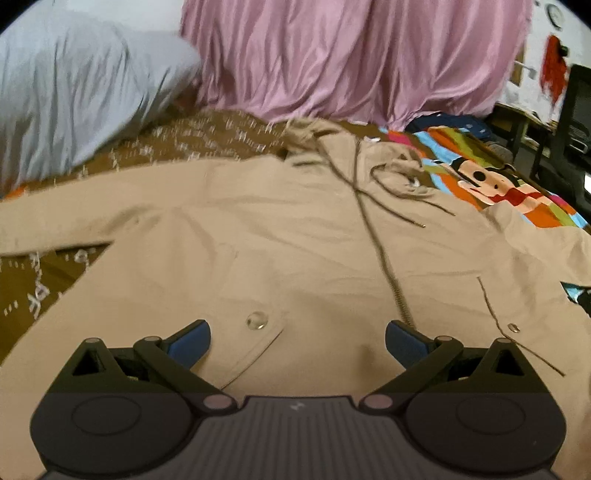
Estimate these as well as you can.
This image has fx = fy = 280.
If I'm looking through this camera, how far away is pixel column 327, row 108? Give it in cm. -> 94.7 cm
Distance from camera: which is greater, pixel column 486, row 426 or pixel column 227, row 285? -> Pixel column 227, row 285
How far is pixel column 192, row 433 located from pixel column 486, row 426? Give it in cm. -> 6.4 cm
